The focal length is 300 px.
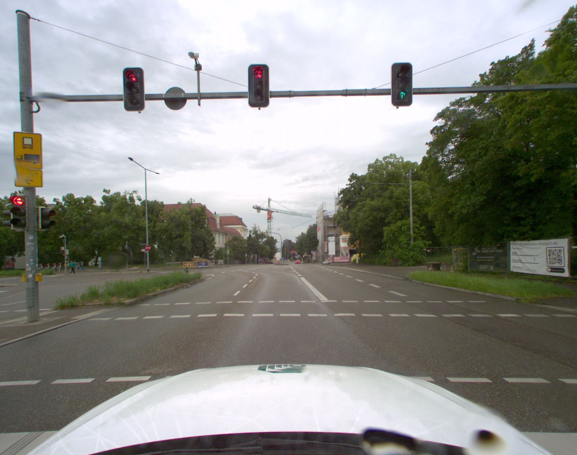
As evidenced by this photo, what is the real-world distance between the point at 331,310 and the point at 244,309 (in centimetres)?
240

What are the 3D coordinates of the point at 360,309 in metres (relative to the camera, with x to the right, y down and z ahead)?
(2.00, 2.25, 8.12)

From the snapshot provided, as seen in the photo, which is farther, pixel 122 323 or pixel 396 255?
pixel 396 255

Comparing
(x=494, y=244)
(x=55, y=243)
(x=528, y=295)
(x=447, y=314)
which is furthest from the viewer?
(x=55, y=243)

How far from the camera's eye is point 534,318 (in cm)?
710

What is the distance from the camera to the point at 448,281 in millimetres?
13992

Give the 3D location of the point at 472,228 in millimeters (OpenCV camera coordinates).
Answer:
(11643, 133, 19272)

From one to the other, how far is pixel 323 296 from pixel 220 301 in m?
3.67

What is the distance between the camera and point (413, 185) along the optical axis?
3896cm

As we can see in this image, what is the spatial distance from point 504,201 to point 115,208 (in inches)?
2061

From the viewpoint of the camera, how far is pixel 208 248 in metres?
61.1

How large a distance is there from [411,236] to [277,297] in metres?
27.9

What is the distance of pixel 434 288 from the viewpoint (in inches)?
534

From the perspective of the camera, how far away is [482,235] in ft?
64.0

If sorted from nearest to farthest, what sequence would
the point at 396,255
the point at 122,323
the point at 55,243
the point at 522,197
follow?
the point at 122,323
the point at 522,197
the point at 396,255
the point at 55,243

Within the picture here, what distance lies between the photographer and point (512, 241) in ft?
56.0

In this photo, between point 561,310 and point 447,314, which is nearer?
point 447,314

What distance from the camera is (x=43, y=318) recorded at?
7.57m

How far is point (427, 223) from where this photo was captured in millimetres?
40492

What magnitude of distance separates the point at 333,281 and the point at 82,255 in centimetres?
4779

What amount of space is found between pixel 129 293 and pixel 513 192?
1901 cm

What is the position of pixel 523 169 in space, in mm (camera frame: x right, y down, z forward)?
(10155, -2436, 13450)

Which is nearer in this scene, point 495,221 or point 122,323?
point 122,323
